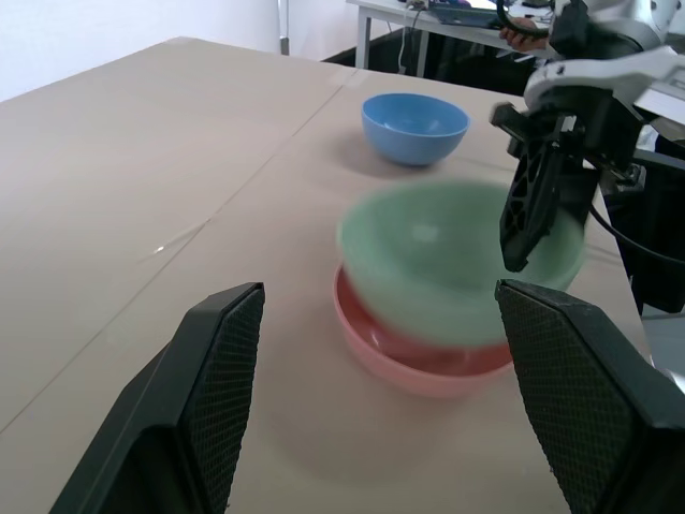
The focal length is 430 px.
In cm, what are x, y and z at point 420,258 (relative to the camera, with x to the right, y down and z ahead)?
(5.7, 0.1, 31.2)

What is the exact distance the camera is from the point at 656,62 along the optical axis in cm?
19.6

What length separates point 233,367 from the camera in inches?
3.04

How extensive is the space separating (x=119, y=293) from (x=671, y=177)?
0.983 metres

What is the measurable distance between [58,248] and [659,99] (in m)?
0.441

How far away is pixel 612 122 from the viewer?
0.219 meters

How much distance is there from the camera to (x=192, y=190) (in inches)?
17.79

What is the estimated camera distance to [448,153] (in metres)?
0.505

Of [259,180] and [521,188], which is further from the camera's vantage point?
[259,180]

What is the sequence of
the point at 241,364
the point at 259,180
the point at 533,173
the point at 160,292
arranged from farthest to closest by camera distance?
the point at 259,180 > the point at 160,292 > the point at 533,173 > the point at 241,364

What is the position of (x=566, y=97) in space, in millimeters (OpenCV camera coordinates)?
(122, -88, 230)

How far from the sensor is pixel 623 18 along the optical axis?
0.784 ft

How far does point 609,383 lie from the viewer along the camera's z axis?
0.201 feet

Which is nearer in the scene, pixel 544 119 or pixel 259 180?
pixel 544 119

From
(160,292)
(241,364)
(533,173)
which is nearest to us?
(241,364)

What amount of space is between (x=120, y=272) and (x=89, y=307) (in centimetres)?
4.1

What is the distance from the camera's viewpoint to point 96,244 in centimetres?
37.9

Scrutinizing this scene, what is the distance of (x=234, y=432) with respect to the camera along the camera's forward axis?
7.7 cm

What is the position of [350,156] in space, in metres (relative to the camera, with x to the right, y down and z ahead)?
(0.010, -0.126, 0.530)

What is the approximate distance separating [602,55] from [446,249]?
15.0 centimetres

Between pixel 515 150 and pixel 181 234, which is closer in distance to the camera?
pixel 515 150

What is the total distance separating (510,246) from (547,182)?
1.57 inches

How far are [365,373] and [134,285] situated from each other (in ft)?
0.660
